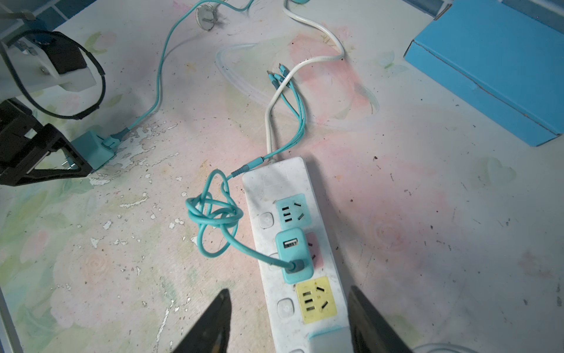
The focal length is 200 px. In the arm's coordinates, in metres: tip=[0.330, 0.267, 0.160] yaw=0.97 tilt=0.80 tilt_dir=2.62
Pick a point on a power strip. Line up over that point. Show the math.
Power strip: pixel (306, 305)
Going straight down, the gripper lands at: (292, 279)
Offset right in the picture ≈ 0.012 m
Offset up in the picture ≈ -0.026 m
Picture right, in the arm's axes = (cos(yaw), sin(yaw)) = (cos(0.97), sin(0.97)) = (0.565, 0.825)
Picture up, in the arm's axes = (-sin(yaw), cos(yaw)) = (-0.825, 0.565)
Move = offset right * picture right + offset up * picture up = 0.012 * (0.565, 0.825) + (-0.026) * (-0.825, 0.565) = (0.028, -0.005) m
Goal = tip + move = (0.330, 0.267) + (0.028, -0.005) = (0.358, 0.262) m
Distance to move = sqrt(0.028^2 + (-0.005)^2) = 0.028 m
Lined up to begin with (within 0.02 m)? 0.028 >= 0.02, so no
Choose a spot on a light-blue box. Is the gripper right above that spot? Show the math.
Light-blue box: pixel (492, 54)
Going straight down, the gripper lands at: (292, 279)
Offset right in the picture ≈ 0.261 m
Offset up in the picture ≈ 0.251 m
Picture right, in the arm's axes = (cos(yaw), sin(yaw)) = (cos(0.97), sin(0.97)) = (0.565, 0.825)
Picture up, in the arm's axes = (-sin(yaw), cos(yaw)) = (-0.825, 0.565)
Move = offset right * picture right + offset up * picture up = 0.261 * (0.565, 0.825) + 0.251 * (-0.825, 0.565) = (-0.060, 0.357) m
Goal = tip + move = (0.330, 0.267) + (-0.060, 0.357) = (0.270, 0.624) m
Distance to move = sqrt((-0.060)^2 + 0.357^2) = 0.362 m
Lined up (within 0.02 m)? 0.362 >= 0.02, so no
